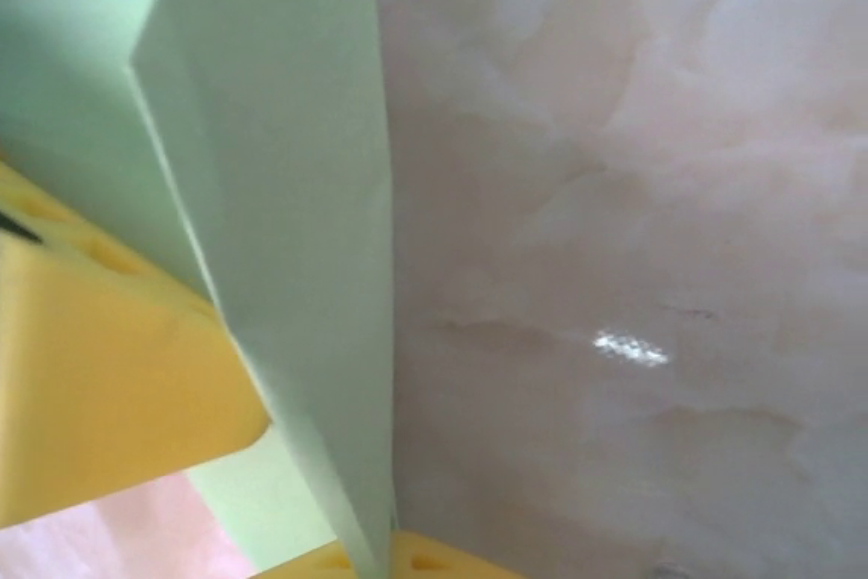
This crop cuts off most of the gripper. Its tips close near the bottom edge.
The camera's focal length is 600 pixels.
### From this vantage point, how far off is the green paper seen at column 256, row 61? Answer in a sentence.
Measured from the camera, the green paper seen at column 256, row 61 is 8.2 cm away.

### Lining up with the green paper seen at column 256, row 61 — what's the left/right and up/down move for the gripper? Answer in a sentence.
To aim the arm at the green paper seen at column 256, row 61, jog it 1.8 cm left and 7.1 cm up.

